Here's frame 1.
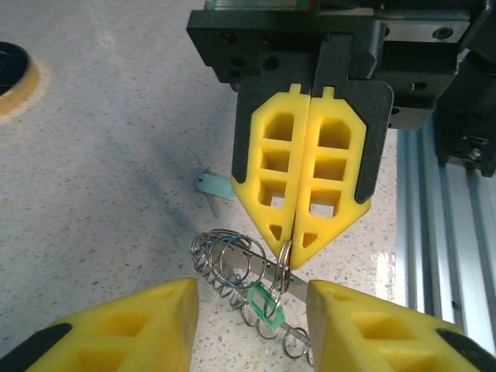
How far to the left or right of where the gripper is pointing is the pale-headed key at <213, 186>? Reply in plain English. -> Measured left/right from the fingertips, the pale-headed key at <213, 186> sits 4.1 cm left.
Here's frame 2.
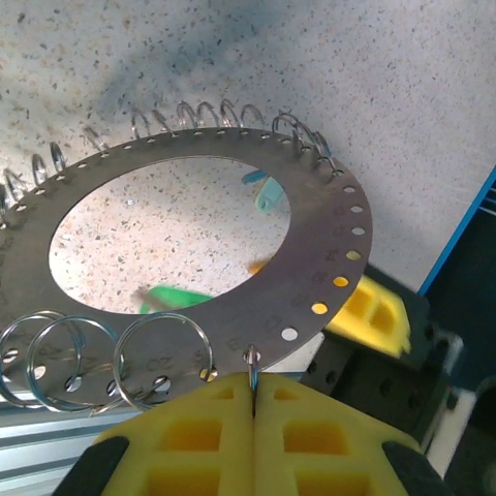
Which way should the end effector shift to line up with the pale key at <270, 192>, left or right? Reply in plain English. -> Relative to the gripper, the pale key at <270, 192> is on the right.
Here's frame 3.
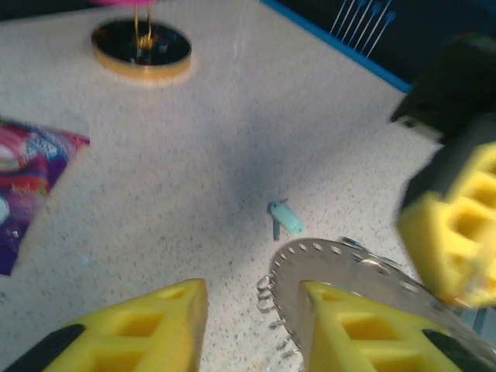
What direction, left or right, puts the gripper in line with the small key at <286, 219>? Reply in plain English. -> For alignment with the small key at <286, 219>, the direction of travel is right.
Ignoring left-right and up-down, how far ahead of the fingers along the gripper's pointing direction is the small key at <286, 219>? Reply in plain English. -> The forward offset of the small key at <286, 219> from the gripper's fingertips along the gripper's axis is 23.4 cm.
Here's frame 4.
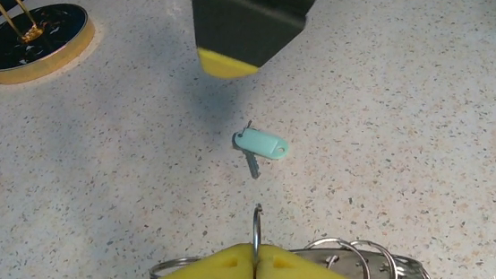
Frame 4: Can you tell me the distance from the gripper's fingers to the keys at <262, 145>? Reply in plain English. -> Straight-line range from the fingertips to the keys at <262, 145>: 21.0 cm.
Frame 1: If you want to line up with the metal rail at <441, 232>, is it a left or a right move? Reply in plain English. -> To reach the metal rail at <441, 232>, the hand has to go right.
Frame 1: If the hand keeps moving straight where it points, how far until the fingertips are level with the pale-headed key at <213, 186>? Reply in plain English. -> Depth-wise, along the approach, the pale-headed key at <213, 186> lies in front of the fingers by 21.3 cm.
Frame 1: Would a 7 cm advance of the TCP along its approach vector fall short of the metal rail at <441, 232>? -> yes
